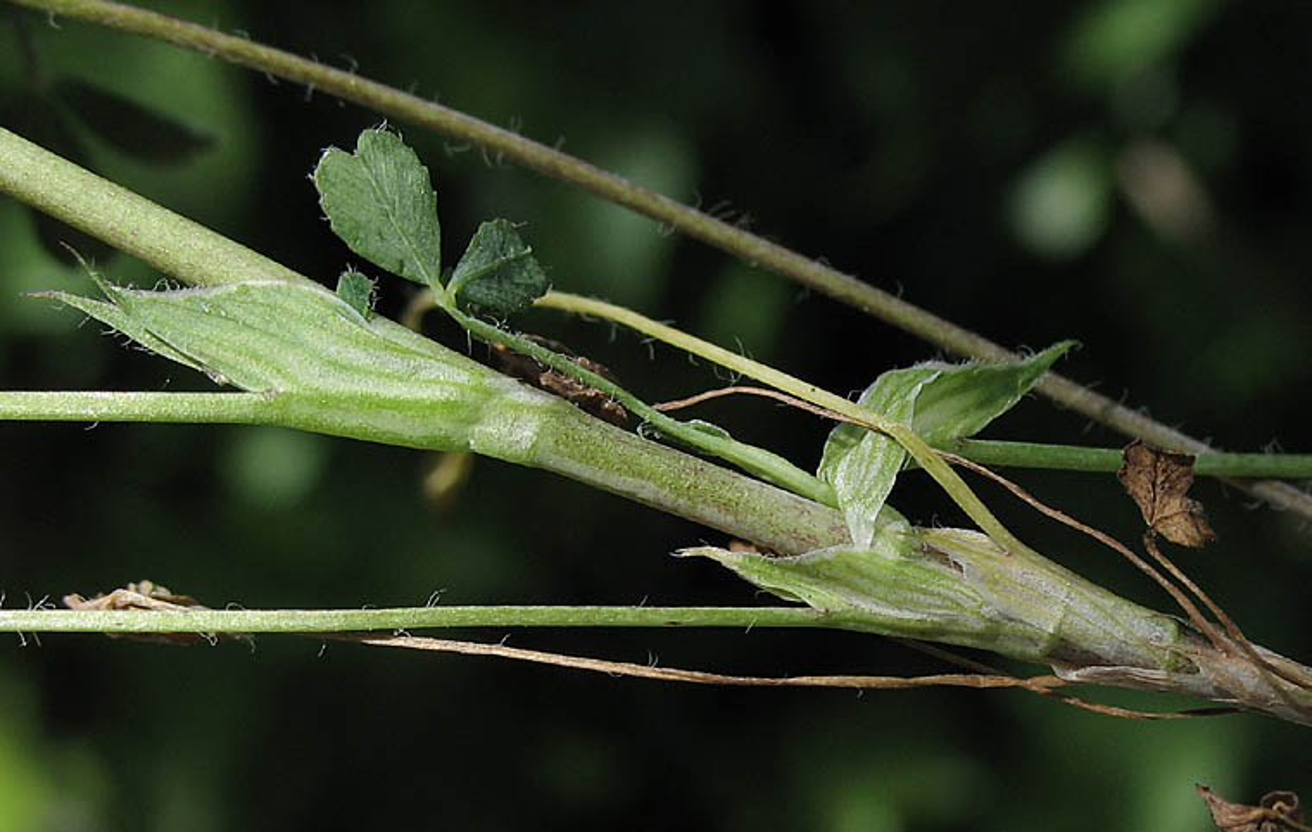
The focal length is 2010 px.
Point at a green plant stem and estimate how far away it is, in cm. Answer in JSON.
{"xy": [807, 396], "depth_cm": 8.5}
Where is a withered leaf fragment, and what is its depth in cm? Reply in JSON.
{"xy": [151, 601], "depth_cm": 8.2}
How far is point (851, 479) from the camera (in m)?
0.082
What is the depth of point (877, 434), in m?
0.083
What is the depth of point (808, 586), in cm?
8.0
